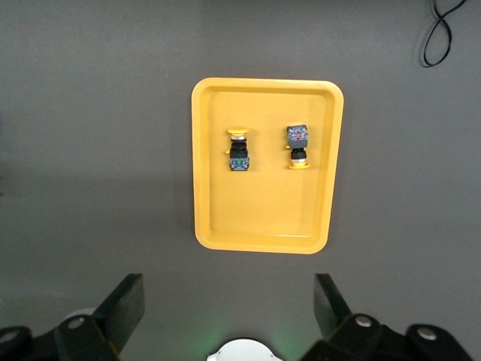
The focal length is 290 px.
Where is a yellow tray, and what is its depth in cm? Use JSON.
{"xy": [271, 207], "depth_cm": 59.3}
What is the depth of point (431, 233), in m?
0.587
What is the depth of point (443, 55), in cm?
49.0
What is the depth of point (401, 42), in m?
0.489
